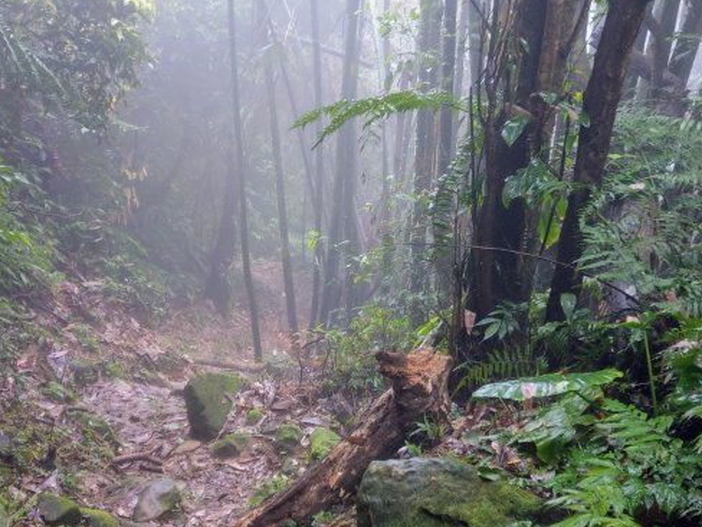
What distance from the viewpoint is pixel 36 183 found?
1094cm

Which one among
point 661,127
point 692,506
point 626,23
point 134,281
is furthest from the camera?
point 134,281

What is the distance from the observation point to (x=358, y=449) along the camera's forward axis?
4.92m

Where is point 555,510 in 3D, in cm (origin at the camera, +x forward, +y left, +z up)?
(304, -82, -99)

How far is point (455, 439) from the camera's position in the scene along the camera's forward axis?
4.35 metres

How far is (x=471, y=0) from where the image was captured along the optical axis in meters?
4.49

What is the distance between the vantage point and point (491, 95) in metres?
4.56

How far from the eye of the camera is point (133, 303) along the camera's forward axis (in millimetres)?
12248

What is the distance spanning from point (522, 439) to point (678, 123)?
2139 millimetres

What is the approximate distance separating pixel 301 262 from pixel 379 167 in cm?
479

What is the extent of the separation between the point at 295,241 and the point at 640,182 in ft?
51.3

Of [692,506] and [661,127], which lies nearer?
[692,506]

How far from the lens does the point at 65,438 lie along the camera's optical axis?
648 centimetres

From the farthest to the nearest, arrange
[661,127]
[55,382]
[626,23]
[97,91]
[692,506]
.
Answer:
[97,91]
[55,382]
[661,127]
[626,23]
[692,506]

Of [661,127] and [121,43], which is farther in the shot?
[121,43]

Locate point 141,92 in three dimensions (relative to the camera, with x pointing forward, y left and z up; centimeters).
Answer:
(1665, 448, 364)

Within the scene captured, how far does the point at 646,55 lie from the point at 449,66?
285 cm

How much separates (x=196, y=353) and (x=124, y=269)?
5.93ft

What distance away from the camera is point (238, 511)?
19.7ft

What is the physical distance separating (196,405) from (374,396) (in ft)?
5.91

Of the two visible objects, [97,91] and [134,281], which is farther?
[134,281]

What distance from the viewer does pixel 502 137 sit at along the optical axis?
14.7 ft

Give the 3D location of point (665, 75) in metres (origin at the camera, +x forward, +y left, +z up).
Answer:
(6.45, -2.62, 1.56)
